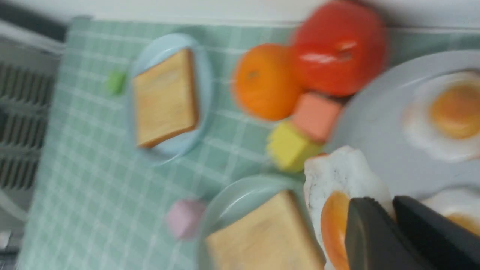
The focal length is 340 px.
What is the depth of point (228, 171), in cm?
41.0
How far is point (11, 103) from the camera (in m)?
0.777
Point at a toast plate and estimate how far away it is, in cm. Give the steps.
Location: (174, 147)
Edges: (169, 34), (169, 160)
Size in pixels = 160 - 34 = 126 px
Real size ≈ 18.8 cm
Distance = focal length × real size / size in pixels = 340 × 18.8 / 126 = 50.7 cm
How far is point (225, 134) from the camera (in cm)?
42.2
